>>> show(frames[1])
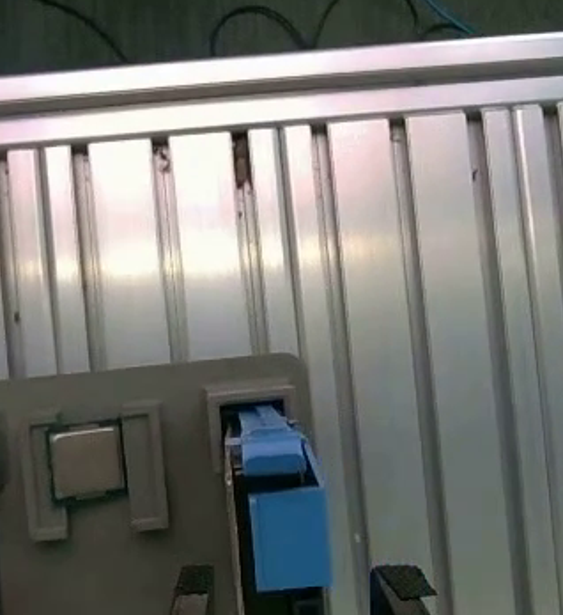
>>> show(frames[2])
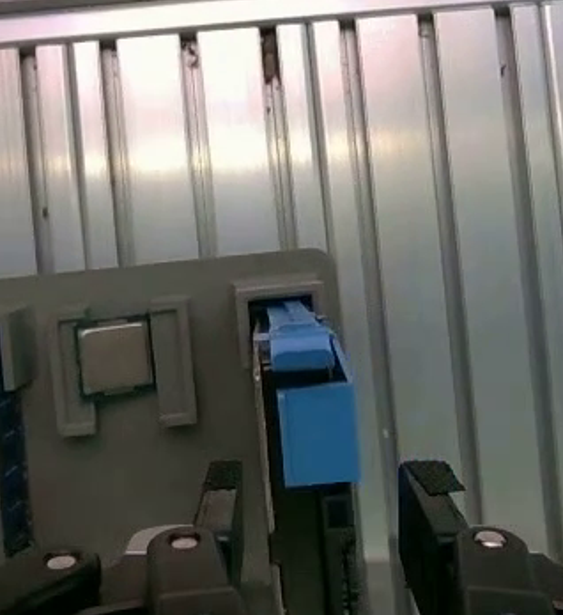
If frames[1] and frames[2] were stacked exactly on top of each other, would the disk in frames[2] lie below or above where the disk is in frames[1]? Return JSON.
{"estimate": "above"}

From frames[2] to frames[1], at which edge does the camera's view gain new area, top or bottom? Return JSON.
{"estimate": "top"}

